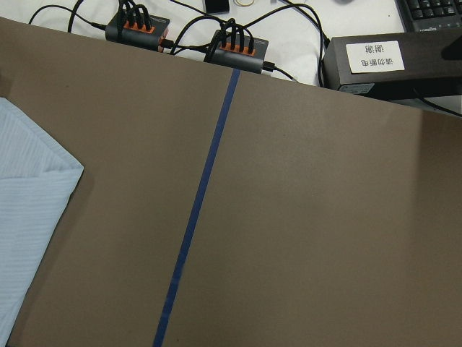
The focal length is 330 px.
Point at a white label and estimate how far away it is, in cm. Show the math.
Location: (369, 57)
Edges: (348, 59), (401, 54)
Span in pixels = √((401 − 348)² + (59 − 54)²) = 53 px
True span ≈ 8.0 cm
Depth = focal length × true span / span in pixels = 330 × 8.0 / 53 = 49.8 cm
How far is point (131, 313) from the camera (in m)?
0.379
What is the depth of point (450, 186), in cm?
41.5
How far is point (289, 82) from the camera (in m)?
0.450
